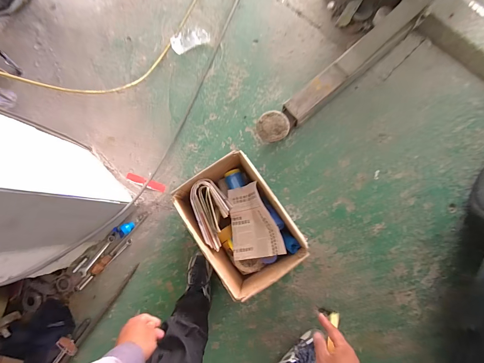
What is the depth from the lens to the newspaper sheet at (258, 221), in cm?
97.3
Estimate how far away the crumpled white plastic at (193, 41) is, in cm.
129.6
